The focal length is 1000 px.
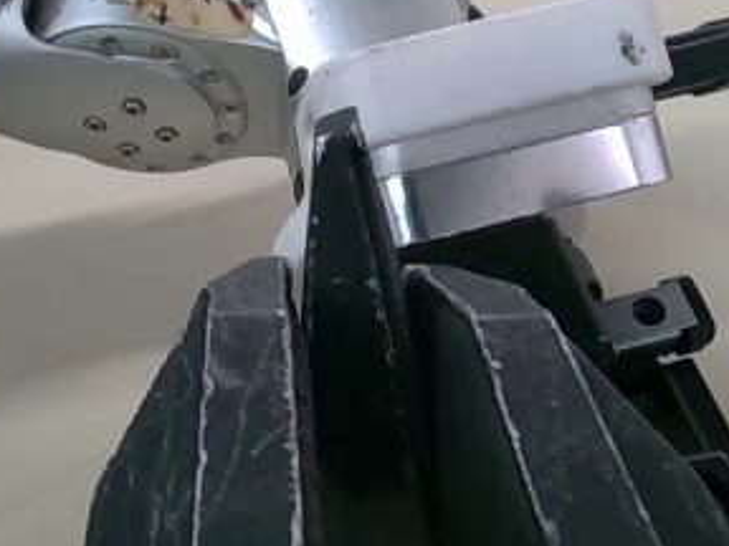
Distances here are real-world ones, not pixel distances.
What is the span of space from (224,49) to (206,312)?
0.157 meters

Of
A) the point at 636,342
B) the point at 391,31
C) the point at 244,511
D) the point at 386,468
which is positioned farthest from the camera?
the point at 391,31

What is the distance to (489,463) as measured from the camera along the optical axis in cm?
7.0

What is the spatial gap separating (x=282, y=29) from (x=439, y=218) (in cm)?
9.6

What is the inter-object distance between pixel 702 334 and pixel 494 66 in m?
0.049

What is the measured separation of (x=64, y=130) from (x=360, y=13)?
0.267 feet

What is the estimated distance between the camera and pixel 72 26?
22.0cm

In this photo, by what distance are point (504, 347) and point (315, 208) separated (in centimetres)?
2.2

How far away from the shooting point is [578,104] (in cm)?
13.5

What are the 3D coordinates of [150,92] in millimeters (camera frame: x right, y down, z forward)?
(-51, -43, 229)

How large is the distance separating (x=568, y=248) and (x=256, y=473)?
0.090m

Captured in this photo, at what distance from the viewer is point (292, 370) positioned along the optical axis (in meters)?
0.072

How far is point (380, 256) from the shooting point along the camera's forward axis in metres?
0.087

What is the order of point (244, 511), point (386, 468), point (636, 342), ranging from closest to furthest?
1. point (244, 511)
2. point (386, 468)
3. point (636, 342)

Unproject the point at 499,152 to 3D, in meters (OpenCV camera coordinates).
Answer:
(0.018, -0.017, 0.136)

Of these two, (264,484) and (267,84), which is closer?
(264,484)

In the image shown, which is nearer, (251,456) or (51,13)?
(251,456)

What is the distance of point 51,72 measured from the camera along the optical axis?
22.4 centimetres

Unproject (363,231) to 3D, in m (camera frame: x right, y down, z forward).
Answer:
(0.000, -0.004, 0.087)

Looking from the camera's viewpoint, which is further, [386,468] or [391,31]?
[391,31]

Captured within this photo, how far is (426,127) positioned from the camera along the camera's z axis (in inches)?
5.29

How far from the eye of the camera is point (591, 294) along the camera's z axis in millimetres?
145

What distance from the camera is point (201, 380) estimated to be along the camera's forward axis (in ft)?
0.233
